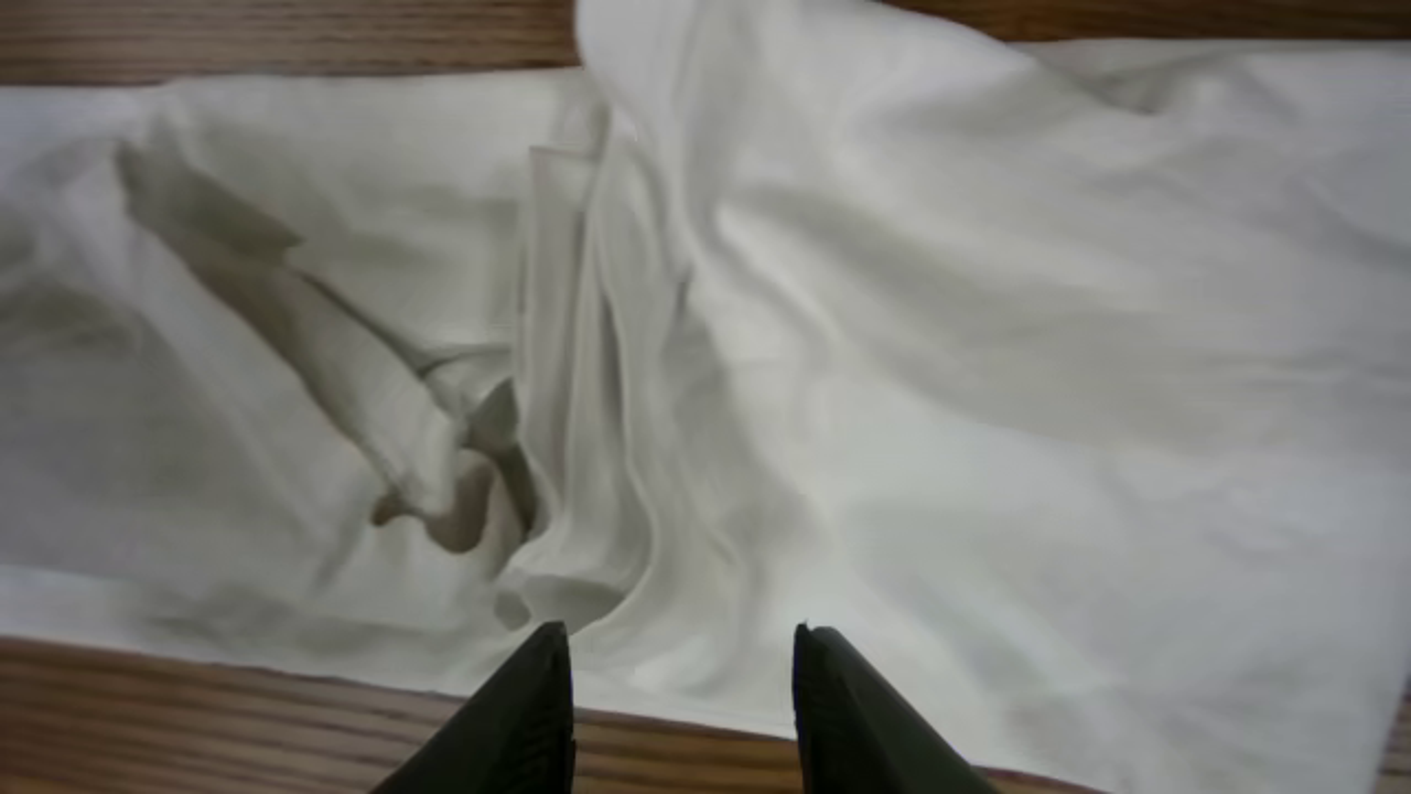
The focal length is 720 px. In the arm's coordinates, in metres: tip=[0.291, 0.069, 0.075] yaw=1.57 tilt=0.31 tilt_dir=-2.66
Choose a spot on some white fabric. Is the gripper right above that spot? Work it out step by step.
White fabric: at (933, 298)
Where the gripper would land: (744, 502)
Offset right in the image ≈ 0.039 m
Offset up in the image ≈ 0.046 m
Image right, in the arm's axes = (cos(yaw), sin(yaw)) = (cos(1.57), sin(1.57)) = (0.001, 1.000)
Image up, in the arm's axes = (-sin(yaw), cos(yaw)) = (-1.000, 0.001)
Move = offset right × image right + offset up × image up = 0.039 × (0.001, 1.000) + 0.046 × (-1.000, 0.001) = (-0.046, 0.039) m
Goal = tip + move = (0.291, 0.069) + (-0.046, 0.039) = (0.245, 0.108) m
Length of the move = √((-0.046)² + 0.039²) = 0.060 m
Lined up (within 0.02 m)? 0.060 ≥ 0.02, so no
